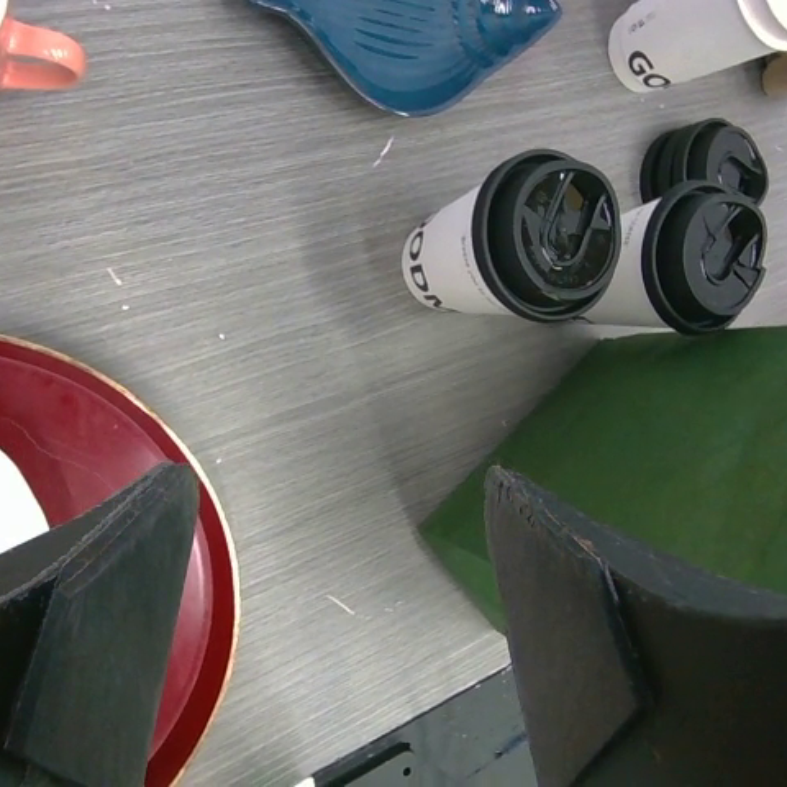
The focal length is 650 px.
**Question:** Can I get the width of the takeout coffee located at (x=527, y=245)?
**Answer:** 11.2cm

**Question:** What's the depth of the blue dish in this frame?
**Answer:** 40.5cm

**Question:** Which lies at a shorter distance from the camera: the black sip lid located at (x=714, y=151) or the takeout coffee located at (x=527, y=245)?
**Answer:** the takeout coffee

